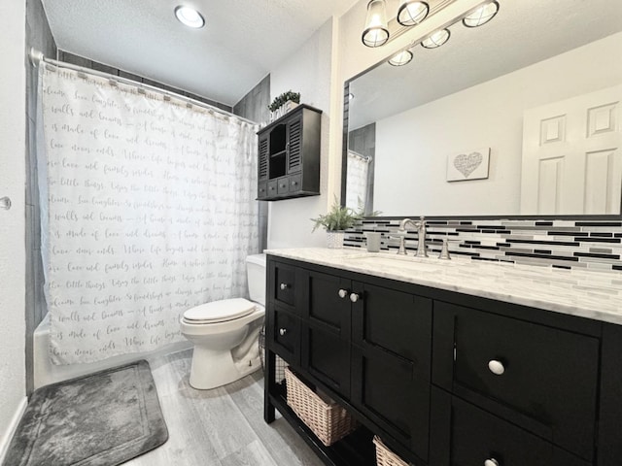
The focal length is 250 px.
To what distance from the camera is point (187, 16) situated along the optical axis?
5.50 feet

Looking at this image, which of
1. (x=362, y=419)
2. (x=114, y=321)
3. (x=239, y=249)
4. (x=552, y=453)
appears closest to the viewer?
(x=552, y=453)

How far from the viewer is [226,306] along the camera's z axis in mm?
1726

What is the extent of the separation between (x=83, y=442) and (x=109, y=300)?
80cm

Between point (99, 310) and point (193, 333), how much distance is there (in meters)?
0.72

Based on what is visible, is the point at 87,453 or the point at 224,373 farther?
the point at 224,373

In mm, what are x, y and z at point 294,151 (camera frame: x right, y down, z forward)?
(-109, -553, 1714)

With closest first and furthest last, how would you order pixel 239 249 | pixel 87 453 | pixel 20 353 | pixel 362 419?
pixel 362 419 → pixel 87 453 → pixel 20 353 → pixel 239 249

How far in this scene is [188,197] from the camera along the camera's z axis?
200cm

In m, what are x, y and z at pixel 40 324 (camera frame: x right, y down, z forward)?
(-1.73, 0.59, 1.61)

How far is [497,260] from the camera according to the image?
100 centimetres

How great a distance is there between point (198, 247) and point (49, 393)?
1187mm

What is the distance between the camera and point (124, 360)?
6.03ft

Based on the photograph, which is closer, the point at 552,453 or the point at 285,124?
the point at 552,453

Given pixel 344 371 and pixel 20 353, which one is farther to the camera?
pixel 20 353

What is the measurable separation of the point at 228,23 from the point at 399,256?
1.90m

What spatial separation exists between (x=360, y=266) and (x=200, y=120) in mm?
1889

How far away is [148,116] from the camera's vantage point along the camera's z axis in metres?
1.81

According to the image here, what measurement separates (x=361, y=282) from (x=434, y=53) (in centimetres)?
116

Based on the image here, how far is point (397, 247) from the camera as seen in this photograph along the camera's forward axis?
1.34 meters

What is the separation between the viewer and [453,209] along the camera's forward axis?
113cm

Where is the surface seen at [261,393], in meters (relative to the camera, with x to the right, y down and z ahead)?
(-0.31, 1.01, 1.58)

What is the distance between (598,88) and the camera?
80cm
